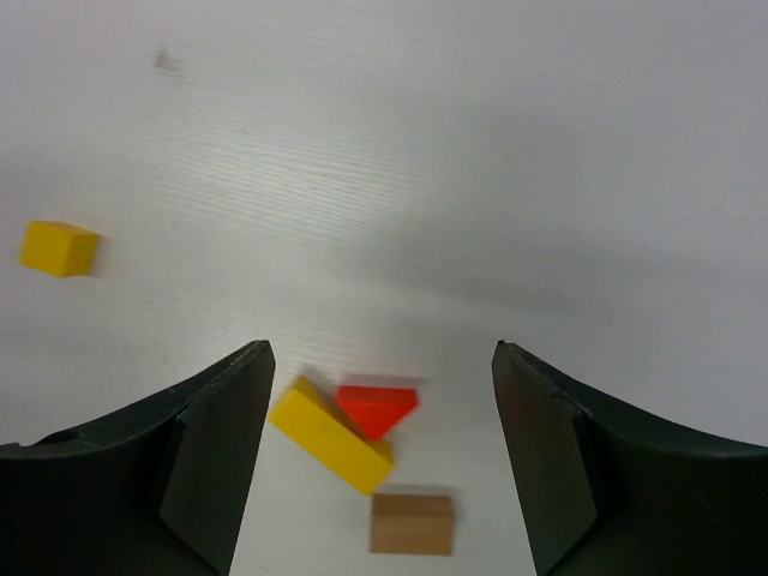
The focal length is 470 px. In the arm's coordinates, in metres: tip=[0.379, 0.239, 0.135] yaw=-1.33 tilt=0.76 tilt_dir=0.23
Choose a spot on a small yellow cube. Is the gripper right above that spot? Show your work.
Small yellow cube: at (60, 249)
Where the gripper would land: (381, 299)
Error right in the picture ≈ -0.175 m
Error up in the picture ≈ 0.032 m
Picture right, in the arm's axes = (cos(yaw), sin(yaw)) = (cos(-1.33), sin(-1.33)) = (0.238, -0.971)
Picture up, in the arm's axes = (-sin(yaw), cos(yaw)) = (0.971, 0.238)
Move = error right · picture right + error up · picture up = -0.175 · (0.238, -0.971) + 0.032 · (0.971, 0.238) = (-0.011, 0.178) m
New position = tip + move = (0.379, 0.239) + (-0.011, 0.178) = (0.368, 0.417) m
Distance to move = √((-0.011)² + 0.178²) = 0.178 m
Lined up (within 0.02 m)? 0.178 ≥ 0.02, so no
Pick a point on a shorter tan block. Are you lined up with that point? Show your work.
Shorter tan block: at (409, 525)
Where the gripper would land: (381, 299)
Error right in the picture ≈ 0.015 m
Error up in the picture ≈ -0.130 m
Picture right, in the arm's axes = (cos(yaw), sin(yaw)) = (cos(-1.33), sin(-1.33)) = (0.238, -0.971)
Picture up, in the arm's axes = (-sin(yaw), cos(yaw)) = (0.971, 0.238)
Move = error right · picture right + error up · picture up = 0.015 · (0.238, -0.971) + (-0.130) · (0.971, 0.238) = (-0.123, -0.046) m
New position = tip + move = (0.379, 0.239) + (-0.123, -0.046) = (0.256, 0.193) m
Distance to move = √((-0.123)² + (-0.046)²) = 0.131 m
Lined up (within 0.02 m)? 0.131 ≥ 0.02, so no
